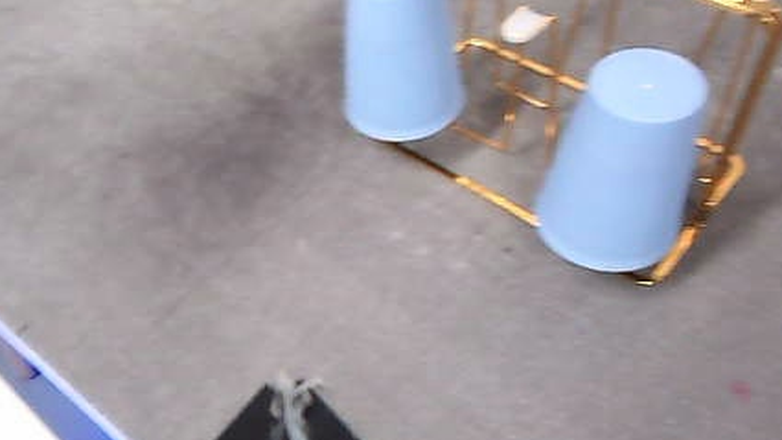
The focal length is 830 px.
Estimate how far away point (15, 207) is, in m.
0.624
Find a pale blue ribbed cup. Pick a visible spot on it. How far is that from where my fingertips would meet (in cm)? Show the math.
Where the fingertips would meet: pixel (293, 404), depth: about 13.4 cm
Pale blue ribbed cup: pixel (613, 196), depth: about 44.8 cm
Ahead = object depth - fingertip depth = 44.8 - 13.4 = 31.4 cm
Right of the fingertips: about 17.2 cm
Down from the fingertips: about -5.2 cm
Total distance = sqrt(ahead^2 + right^2 + down^2) = sqrt(31.4^2 + 17.2^2 + (-5.2)^2) = 36.2 cm
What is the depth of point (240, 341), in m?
0.536
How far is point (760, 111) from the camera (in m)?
0.585
